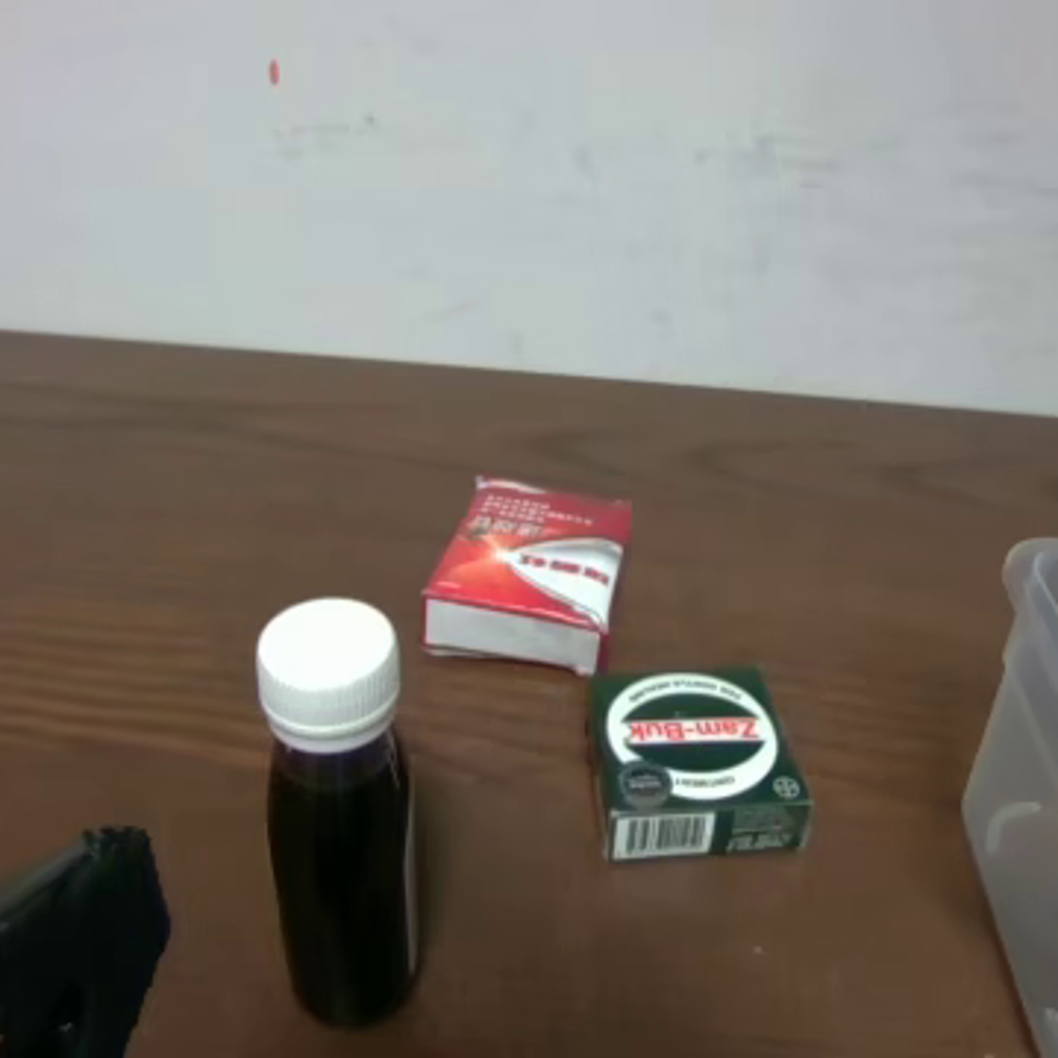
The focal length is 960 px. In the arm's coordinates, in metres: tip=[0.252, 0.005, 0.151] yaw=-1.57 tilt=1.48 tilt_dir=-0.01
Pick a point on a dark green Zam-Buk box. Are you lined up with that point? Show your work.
Dark green Zam-Buk box: pixel (706, 794)
Where the gripper would land if lowered straight down: below the image
Offset right in the image ~ 0.048 m
Offset up in the image ~ 0.142 m
Image right, in the arm's axes = (cos(yaw), sin(yaw)) = (cos(-1.57), sin(-1.57)) = (0.001, -1.000)
Image up, in the arm's axes = (-sin(yaw), cos(yaw)) = (1.000, 0.001)
Move = offset right * image right + offset up * image up = 0.048 * (0.001, -1.000) + 0.142 * (1.000, 0.001) = (0.142, -0.048) m
New position = tip + move = (0.252, 0.005) + (0.142, -0.048) = (0.394, -0.043) m
Length of the move = sqrt(0.142**2 + (-0.048)**2) = 0.150 m
Lined up (within 0.02 m)? 0.150 >= 0.02, so no
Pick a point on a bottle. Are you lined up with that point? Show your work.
Bottle: pixel (339, 803)
Where the gripper would land if lowered straight down: below the image
Offset right in the image ~ -0.046 m
Offset up in the image ~ 0.083 m
Image right, in the arm's axes = (cos(yaw), sin(yaw)) = (cos(-1.57), sin(-1.57)) = (0.001, -1.000)
Image up, in the arm's axes = (-sin(yaw), cos(yaw)) = (1.000, 0.001)
Move = offset right * image right + offset up * image up = -0.046 * (0.001, -1.000) + 0.083 * (1.000, 0.001) = (0.083, 0.046) m
New position = tip + move = (0.252, 0.005) + (0.083, 0.046) = (0.335, 0.051) m
Length of the move = sqrt(0.083**2 + 0.046**2) = 0.095 m
Lined up (within 0.02 m)? 0.095 >= 0.02, so no
